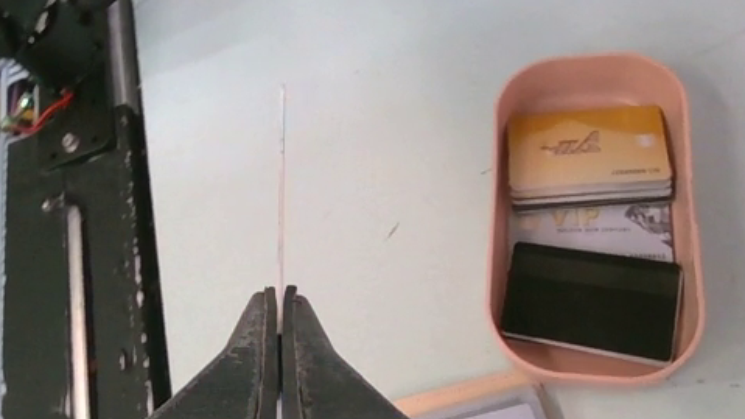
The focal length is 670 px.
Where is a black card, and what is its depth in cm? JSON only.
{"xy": [590, 301], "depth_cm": 36.2}
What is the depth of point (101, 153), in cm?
54.3
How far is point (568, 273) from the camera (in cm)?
37.1
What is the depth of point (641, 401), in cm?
34.8
